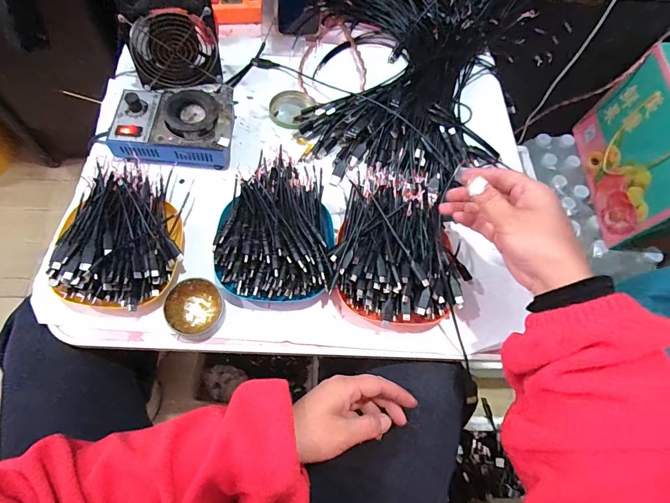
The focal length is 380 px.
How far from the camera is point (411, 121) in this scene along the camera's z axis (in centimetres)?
52.1

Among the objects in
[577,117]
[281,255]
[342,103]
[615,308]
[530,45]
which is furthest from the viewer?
[577,117]

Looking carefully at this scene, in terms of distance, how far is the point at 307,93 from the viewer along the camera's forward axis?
575 mm

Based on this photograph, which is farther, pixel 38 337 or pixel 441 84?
pixel 441 84

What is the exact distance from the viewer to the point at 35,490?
267 millimetres

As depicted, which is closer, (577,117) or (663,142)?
(663,142)

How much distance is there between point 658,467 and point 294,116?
0.51m

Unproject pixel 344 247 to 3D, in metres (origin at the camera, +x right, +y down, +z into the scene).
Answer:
(0.008, -0.004, 0.429)

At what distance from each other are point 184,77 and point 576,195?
2.842 feet

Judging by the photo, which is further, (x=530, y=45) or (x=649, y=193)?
(x=649, y=193)

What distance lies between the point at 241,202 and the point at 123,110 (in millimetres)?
212

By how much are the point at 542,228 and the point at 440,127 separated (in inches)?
9.03

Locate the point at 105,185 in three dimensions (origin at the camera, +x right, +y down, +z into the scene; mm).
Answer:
(-260, -75, 406)

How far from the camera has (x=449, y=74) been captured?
1.932 feet

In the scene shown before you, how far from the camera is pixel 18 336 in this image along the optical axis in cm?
39.7

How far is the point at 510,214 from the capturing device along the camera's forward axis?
362mm

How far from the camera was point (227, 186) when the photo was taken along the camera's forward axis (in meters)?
0.50

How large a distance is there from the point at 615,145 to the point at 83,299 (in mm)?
1008

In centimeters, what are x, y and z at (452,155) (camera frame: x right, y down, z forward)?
(14.9, -12.5, 52.1)

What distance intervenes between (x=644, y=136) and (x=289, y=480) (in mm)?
898

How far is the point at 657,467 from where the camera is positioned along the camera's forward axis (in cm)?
27.7

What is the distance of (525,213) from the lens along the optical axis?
0.35m

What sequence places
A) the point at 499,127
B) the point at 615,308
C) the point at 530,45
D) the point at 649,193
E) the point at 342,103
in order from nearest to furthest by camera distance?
the point at 615,308 → the point at 342,103 → the point at 499,127 → the point at 530,45 → the point at 649,193
